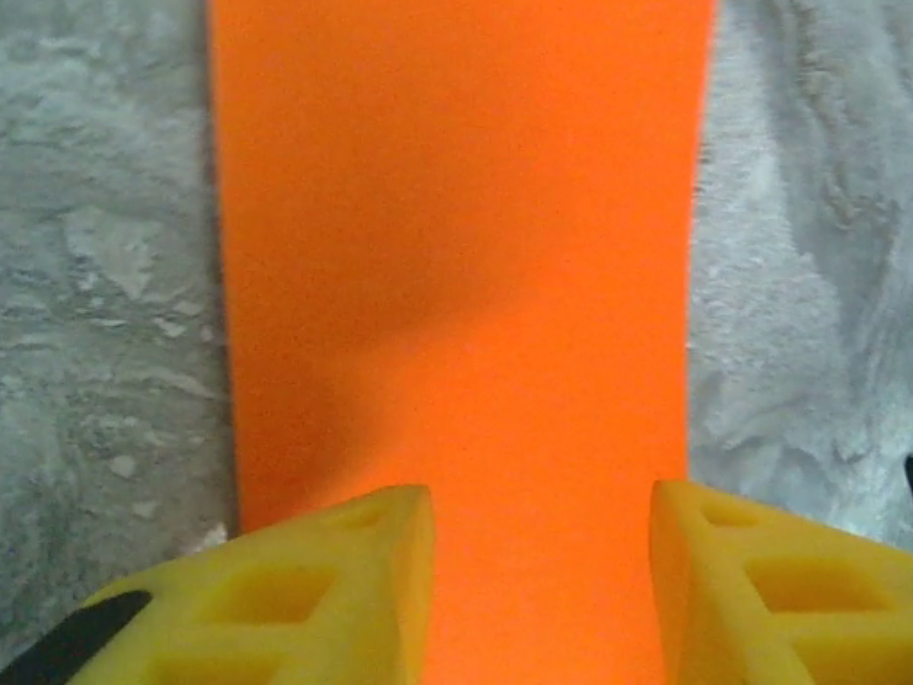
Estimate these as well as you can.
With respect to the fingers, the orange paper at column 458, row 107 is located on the left.
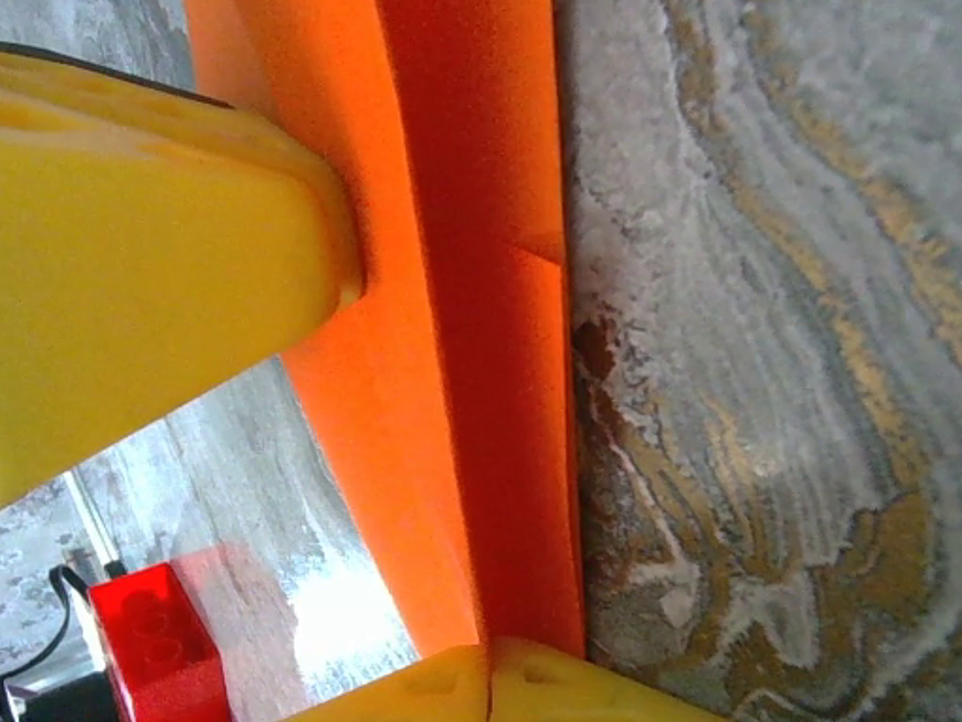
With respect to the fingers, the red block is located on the left.
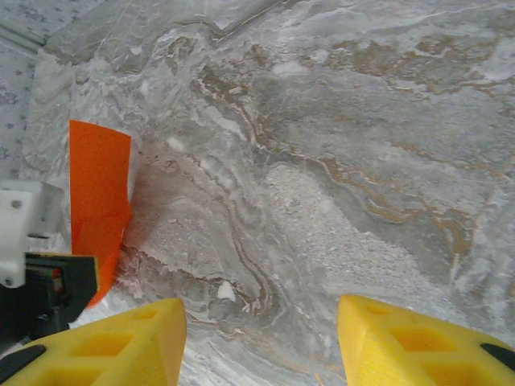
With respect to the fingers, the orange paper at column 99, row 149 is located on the left.
